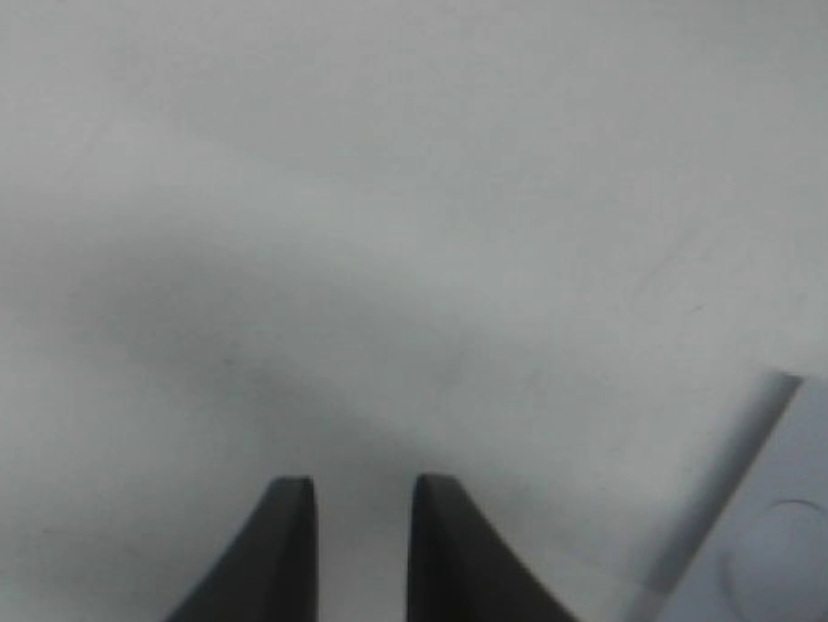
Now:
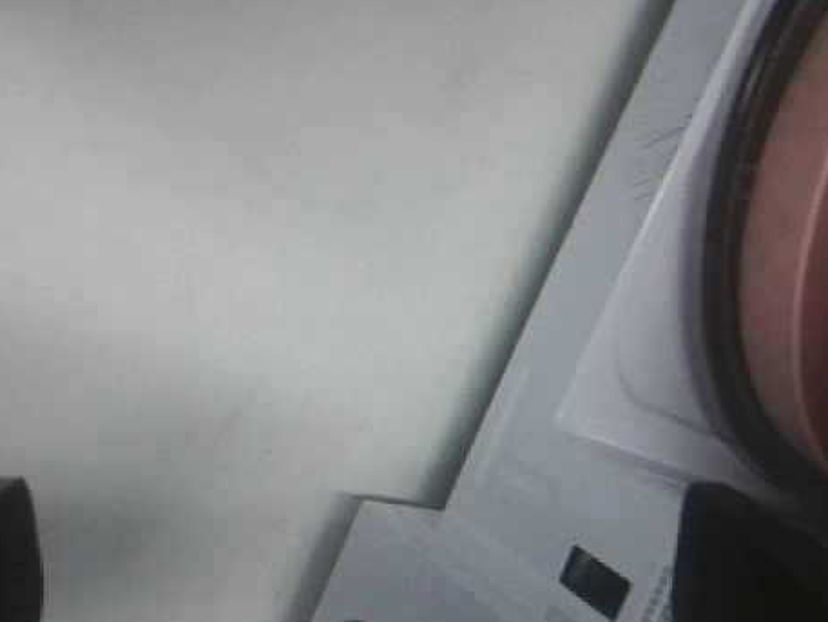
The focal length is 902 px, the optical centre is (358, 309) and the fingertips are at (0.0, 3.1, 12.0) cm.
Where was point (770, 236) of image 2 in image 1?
out of view
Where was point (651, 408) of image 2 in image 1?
out of view
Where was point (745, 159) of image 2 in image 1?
out of view
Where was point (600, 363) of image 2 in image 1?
out of view
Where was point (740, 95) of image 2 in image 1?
out of view
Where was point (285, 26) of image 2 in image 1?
out of view
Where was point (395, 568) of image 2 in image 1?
out of view
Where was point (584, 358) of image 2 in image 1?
out of view
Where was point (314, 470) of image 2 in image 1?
[745, 337]
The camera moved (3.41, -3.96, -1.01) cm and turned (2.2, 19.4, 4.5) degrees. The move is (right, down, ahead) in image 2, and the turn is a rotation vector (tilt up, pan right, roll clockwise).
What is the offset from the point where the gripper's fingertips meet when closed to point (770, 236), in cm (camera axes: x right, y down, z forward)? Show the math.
Match in image 1: out of view, so can't triangulate
Depth by eye ≈ 26.0 cm
Right of the camera = (x − centre x) × depth / focal length = (770 − 358) × 26.0 / 902 = 11.9 cm
Down from the camera = (y − centre y) × depth / focal length = (236 − 309) × 26.0 / 902 = -2.1 cm
Offset = (right, down, depth) − fingertips = (11.9, -2.1, 26.0) − (0.0, 3.1, 12.0) = (11.9, -5.2, 14.0) cm
If I closed now, would that point be between the fingertips? no
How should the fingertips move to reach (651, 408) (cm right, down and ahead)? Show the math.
Match in image 1: out of view, so can't triangulate
Depth by eye ≈ 30.1 cm
Right of the camera = (x − centre x) × depth / focal length = (651 − 358) × 30.1 / 902 = 9.8 cm
Down from the camera = (y − centre y) × depth / focal length = (408 − 309) × 30.1 / 902 = 3.3 cm
Offset = (right, down, depth) − fingertips = (9.8, 3.3, 30.1) − (0.0, 3.1, 12.0) = (9.8, 0.2, 18.1) cm
If I closed now, would that point be between the fingertips? no
